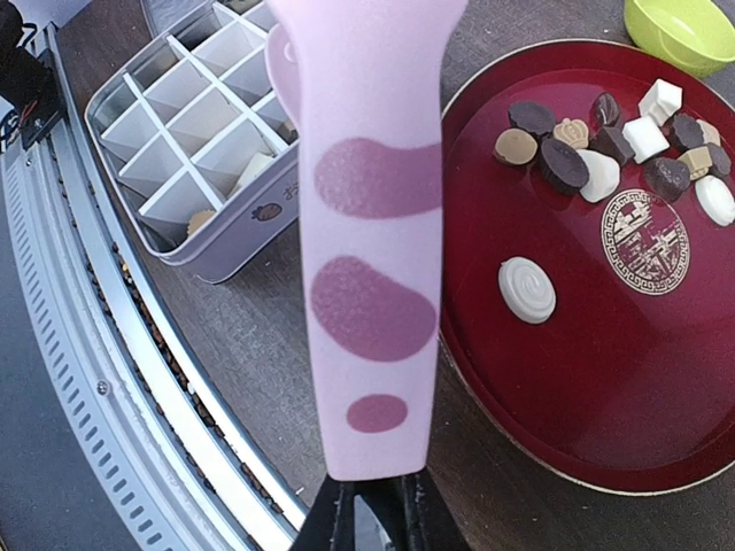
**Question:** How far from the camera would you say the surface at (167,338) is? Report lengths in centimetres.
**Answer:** Estimated at 22.9 centimetres.

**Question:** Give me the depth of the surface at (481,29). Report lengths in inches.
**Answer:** Roughly 10.4 inches.

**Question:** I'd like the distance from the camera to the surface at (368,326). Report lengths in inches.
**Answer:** That's 2.5 inches.

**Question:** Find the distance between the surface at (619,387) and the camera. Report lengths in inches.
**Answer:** 7.3 inches or so.

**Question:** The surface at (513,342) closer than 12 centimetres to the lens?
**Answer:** no

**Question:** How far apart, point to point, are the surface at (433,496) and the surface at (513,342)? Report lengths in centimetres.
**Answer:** It comes to 14.7 centimetres.

